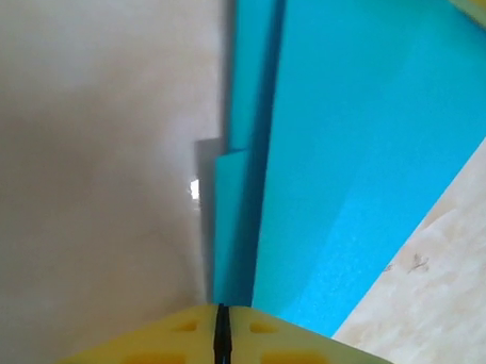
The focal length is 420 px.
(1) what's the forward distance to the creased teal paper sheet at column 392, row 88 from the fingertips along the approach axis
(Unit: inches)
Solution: 1.3 inches.
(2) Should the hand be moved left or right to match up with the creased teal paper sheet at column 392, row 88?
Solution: Right.
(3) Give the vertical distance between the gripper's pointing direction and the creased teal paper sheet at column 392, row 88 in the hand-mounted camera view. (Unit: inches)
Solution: 1.8 inches up.
